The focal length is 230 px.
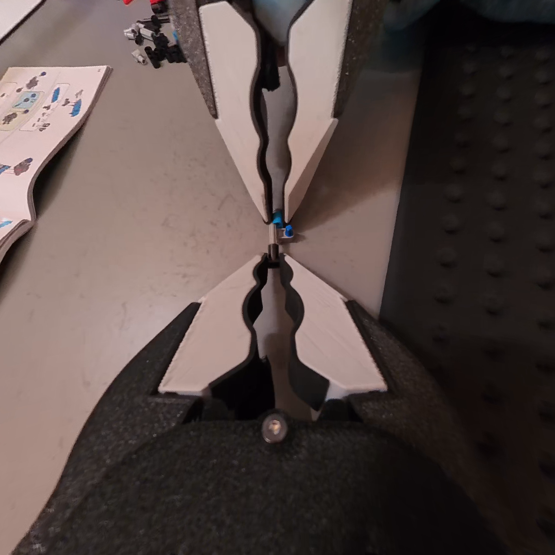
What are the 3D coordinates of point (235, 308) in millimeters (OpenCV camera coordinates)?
(-16, 12, 91)

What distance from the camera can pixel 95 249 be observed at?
0.18 m

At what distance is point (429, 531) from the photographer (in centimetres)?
3.9

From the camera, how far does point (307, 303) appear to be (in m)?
0.09

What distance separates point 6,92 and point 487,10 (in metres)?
0.45

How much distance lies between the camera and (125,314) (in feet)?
0.54

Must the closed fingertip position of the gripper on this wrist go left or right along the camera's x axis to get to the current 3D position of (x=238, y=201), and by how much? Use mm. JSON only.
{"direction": "left", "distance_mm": 30}

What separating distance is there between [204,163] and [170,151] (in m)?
0.04

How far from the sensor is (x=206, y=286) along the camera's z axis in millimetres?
165

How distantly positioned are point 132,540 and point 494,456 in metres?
0.14

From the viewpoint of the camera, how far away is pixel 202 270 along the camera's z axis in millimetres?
169

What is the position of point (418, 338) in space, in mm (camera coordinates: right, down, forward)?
(75, 32, 123)

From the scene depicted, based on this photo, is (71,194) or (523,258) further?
(71,194)

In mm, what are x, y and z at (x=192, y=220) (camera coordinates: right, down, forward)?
(-67, -44, 182)

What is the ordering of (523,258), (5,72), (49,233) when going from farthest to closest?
(5,72), (49,233), (523,258)

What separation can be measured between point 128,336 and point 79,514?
138 millimetres

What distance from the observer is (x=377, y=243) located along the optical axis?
0.16 m

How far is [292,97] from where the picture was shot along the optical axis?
20.8cm

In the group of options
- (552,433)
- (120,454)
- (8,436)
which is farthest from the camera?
(8,436)

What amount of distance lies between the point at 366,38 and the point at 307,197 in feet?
0.29

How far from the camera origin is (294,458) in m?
0.05

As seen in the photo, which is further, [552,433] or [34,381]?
[34,381]

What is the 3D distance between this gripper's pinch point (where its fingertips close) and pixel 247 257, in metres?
0.03

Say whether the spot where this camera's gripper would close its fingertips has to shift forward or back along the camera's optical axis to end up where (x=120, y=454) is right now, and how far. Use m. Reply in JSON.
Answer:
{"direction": "back", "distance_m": 0.102}

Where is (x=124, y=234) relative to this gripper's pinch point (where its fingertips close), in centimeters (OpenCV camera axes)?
(-12.2, -2.0, 3.2)

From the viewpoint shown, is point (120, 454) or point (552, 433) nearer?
point (120, 454)

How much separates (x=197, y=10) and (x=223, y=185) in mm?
97
